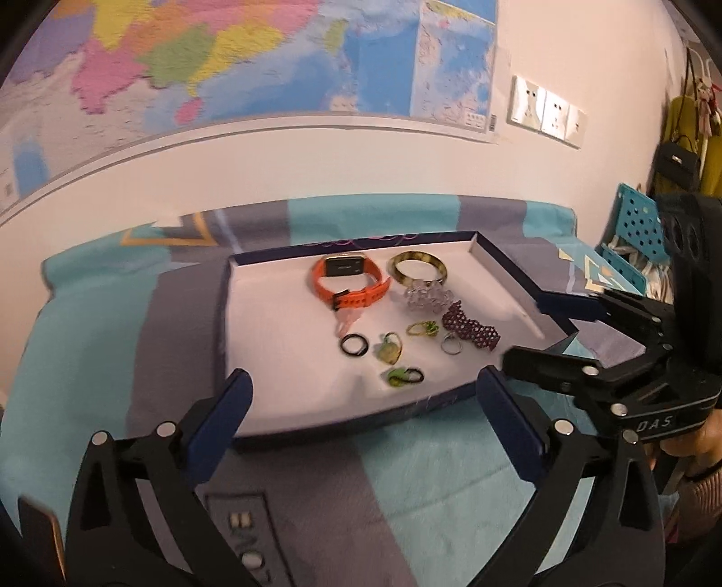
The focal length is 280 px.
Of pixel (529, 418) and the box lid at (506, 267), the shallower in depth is pixel (529, 418).
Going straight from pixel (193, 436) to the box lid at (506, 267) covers 12.9 in.
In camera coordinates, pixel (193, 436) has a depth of 2.4 in.
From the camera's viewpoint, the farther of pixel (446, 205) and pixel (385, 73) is pixel (446, 205).
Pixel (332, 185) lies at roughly 13.6 in from the camera.
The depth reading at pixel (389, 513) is 4.8 in.
